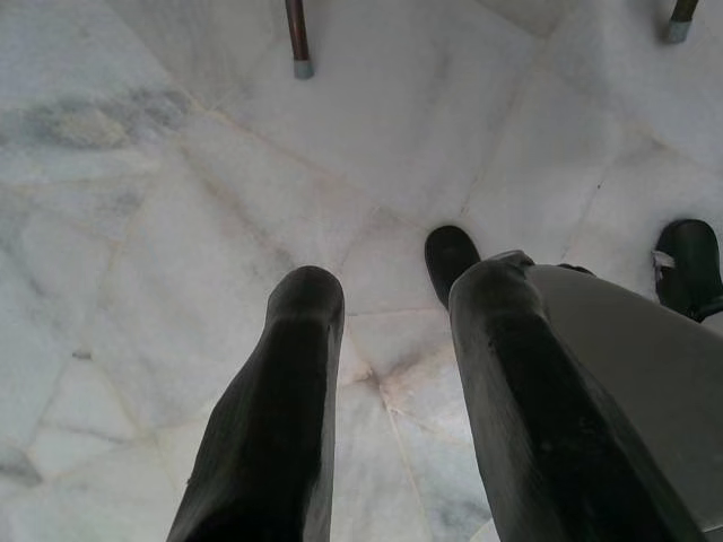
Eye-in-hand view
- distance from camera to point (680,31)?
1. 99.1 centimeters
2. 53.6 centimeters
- 2
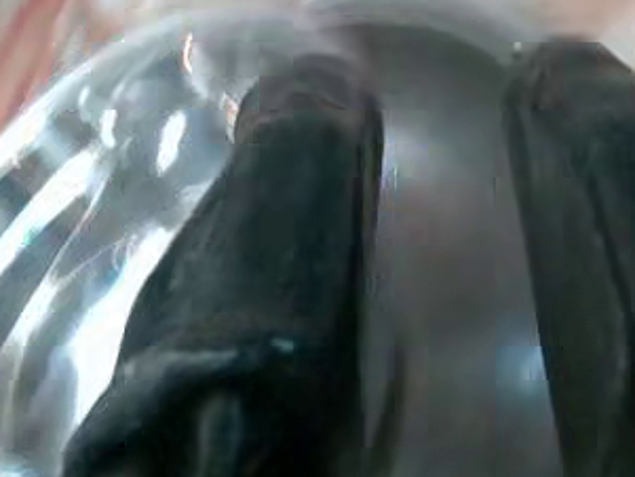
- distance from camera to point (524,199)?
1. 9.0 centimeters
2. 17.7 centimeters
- 1
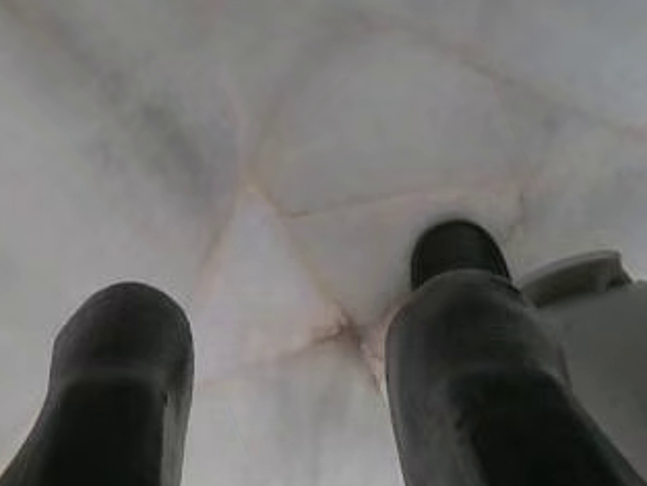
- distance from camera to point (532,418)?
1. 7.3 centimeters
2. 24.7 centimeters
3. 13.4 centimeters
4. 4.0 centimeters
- 1
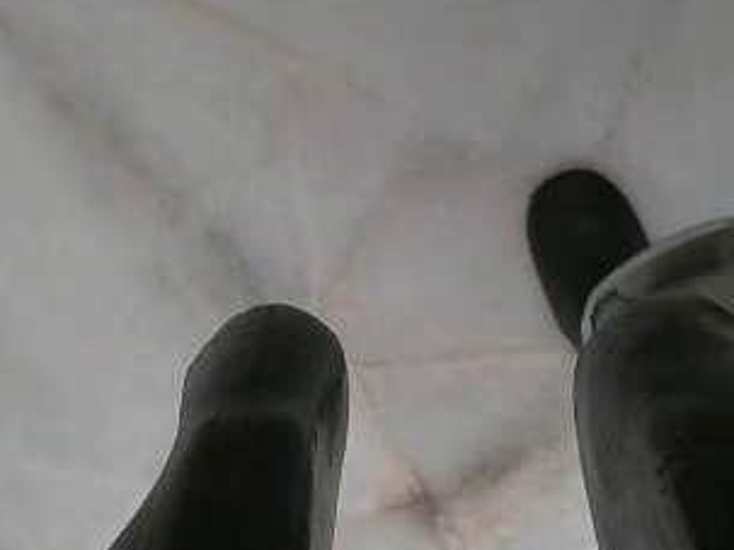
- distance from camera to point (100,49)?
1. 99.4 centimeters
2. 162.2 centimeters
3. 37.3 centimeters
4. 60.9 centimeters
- 4
